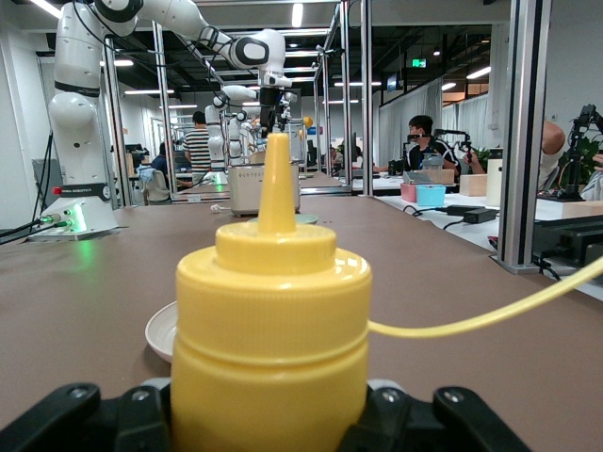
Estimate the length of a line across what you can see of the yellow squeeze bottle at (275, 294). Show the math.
Actual size ≈ 5.2 cm
Opposite edges: (178, 290), (369, 298)
Size in the image = √((369 - 178)² + (298 - 290)²) = 191 px
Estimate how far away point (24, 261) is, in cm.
77.6
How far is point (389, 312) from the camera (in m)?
0.459
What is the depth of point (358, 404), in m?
0.102
